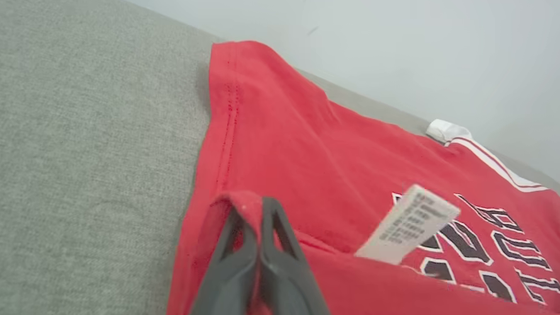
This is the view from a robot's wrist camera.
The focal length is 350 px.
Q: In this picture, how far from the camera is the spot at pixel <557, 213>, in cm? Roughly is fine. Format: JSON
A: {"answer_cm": 37}
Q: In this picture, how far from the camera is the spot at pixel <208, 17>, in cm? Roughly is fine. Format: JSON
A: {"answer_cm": 50}
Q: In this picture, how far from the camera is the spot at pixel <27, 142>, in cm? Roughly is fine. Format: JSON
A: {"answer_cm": 14}
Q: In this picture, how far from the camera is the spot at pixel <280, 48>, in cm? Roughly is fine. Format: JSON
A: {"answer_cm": 55}
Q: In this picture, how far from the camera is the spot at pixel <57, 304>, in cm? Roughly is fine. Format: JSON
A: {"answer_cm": 11}
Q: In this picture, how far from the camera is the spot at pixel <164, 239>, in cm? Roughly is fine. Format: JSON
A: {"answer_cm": 14}
